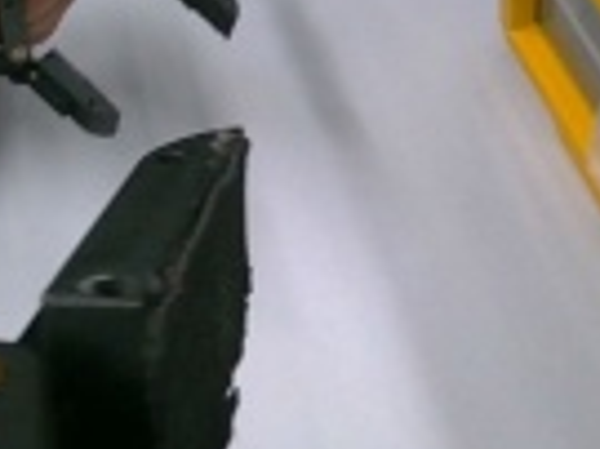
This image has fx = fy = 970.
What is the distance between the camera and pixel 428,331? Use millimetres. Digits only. 457
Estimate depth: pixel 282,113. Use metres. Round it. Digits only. 0.54
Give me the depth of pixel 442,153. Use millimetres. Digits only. 508
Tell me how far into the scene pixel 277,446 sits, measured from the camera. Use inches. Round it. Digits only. 17
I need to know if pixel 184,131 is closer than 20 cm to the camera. no
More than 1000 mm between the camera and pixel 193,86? no
